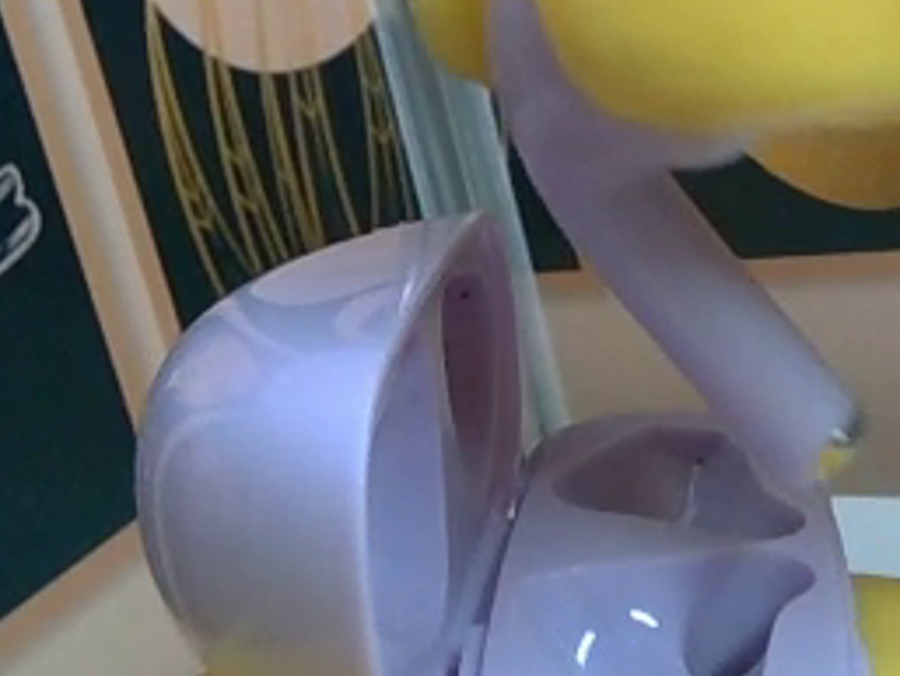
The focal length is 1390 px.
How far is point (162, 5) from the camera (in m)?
0.669
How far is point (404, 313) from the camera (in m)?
0.070
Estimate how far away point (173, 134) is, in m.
0.667
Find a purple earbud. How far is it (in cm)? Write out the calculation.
Location: (646, 222)
Edge pixels: (490, 5), (848, 432)
Apparent span = √((848 - 490)² + (432 - 5)²) = 557 px
True span ≈ 2.7 cm
Distance = focal length × true span / apparent span = 1390 × 2.7 / 557 = 6.7 cm
